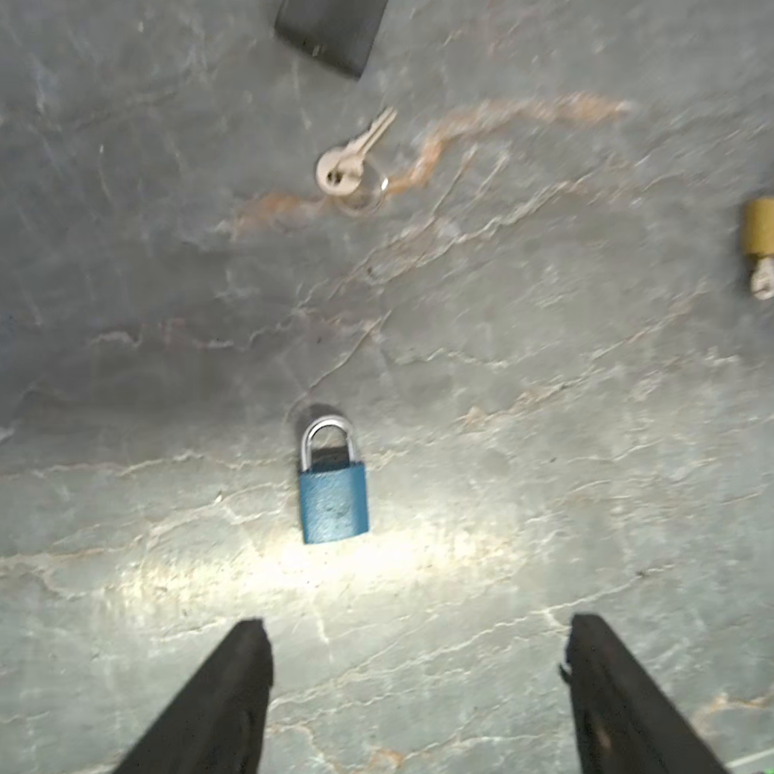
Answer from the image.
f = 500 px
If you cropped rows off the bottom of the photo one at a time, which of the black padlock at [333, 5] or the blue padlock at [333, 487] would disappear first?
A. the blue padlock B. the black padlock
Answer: A.
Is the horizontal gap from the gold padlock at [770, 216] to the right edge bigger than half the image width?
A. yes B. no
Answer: B.
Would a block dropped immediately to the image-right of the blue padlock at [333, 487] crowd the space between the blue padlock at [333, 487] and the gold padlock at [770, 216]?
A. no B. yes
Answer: B.
